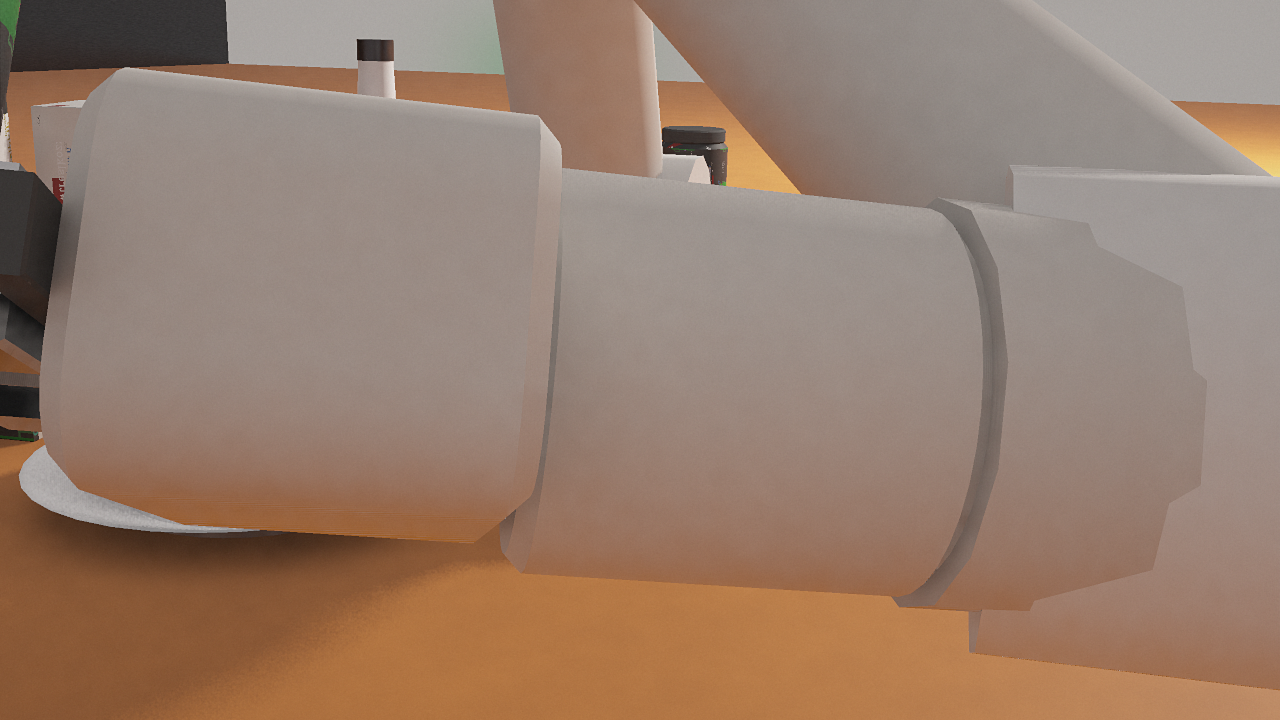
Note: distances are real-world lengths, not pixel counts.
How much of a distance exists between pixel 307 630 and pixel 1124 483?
42.6cm

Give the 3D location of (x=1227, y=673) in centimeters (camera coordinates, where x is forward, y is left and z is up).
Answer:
(23.1, -10.1, -5.4)

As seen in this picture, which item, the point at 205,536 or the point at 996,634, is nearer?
the point at 996,634

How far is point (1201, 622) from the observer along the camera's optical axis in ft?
0.720

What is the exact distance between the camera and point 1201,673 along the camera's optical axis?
0.764ft

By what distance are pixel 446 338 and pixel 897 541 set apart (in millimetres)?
85

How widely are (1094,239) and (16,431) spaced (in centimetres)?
72.9

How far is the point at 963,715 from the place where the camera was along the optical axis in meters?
0.508

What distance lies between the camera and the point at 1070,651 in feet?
0.773

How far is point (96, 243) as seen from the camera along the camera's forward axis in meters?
0.162

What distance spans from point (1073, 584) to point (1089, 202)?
66 millimetres

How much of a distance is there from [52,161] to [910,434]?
4.023 ft

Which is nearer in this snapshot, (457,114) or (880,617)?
(457,114)

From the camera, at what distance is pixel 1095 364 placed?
20.7cm

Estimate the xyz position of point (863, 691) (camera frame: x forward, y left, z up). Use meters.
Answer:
(0.524, -0.087, -0.130)

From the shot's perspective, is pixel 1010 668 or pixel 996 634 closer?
pixel 996 634

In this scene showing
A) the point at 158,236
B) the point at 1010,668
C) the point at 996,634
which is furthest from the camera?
the point at 1010,668

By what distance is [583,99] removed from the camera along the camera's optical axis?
620mm

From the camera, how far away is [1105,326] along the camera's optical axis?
0.211m

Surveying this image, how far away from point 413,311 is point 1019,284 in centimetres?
9.8

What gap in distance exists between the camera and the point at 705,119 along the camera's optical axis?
138.78 inches

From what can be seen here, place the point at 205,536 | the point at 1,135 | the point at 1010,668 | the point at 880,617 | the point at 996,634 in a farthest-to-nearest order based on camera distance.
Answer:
the point at 1,135, the point at 205,536, the point at 880,617, the point at 1010,668, the point at 996,634

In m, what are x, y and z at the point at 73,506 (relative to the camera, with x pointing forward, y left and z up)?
(0.652, 0.276, -0.071)
